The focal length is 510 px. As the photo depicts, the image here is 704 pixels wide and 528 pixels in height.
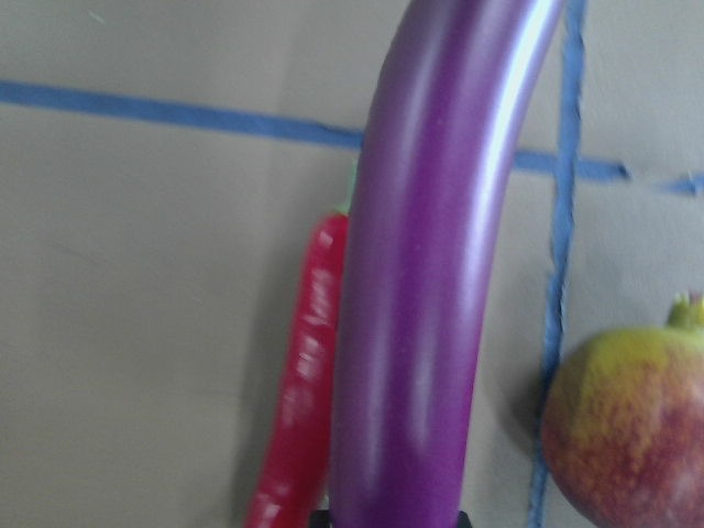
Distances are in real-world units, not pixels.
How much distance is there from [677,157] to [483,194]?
0.550ft

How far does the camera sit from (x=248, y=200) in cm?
23.2

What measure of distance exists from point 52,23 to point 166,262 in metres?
0.12

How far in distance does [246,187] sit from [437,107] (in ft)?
0.45

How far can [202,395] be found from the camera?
231mm

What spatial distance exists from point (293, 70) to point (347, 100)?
0.091ft

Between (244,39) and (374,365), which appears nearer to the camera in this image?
(374,365)

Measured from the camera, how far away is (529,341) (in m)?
0.23

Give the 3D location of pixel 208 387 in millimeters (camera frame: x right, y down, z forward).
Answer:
(-65, 55, 231)

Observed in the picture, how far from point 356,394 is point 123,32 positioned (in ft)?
0.66

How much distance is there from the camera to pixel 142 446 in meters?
0.23

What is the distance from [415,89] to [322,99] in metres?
0.12

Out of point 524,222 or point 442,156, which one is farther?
point 524,222

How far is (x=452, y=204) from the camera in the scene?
0.372 feet

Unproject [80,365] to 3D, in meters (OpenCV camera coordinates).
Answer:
(-0.122, 0.044, 0.229)

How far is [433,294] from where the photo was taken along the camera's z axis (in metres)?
0.12

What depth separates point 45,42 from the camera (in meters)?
0.23

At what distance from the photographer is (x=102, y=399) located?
9.03 inches

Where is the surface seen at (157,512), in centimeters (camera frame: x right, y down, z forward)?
(-8.7, 11.0, 22.9)

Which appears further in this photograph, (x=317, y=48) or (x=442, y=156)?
(x=317, y=48)

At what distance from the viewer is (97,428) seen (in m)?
0.23
